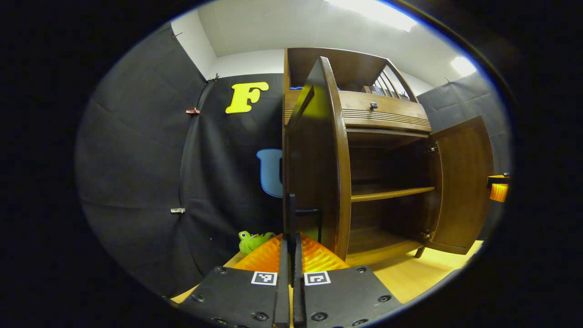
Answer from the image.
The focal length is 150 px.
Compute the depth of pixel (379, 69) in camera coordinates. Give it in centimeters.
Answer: 59.5 cm
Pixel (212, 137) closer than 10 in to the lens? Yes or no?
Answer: no
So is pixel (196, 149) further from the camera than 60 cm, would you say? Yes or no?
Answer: yes
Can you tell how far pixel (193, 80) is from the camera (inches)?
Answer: 30.1 in
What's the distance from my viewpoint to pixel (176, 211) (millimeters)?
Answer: 622 mm
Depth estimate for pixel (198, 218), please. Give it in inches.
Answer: 29.5 in
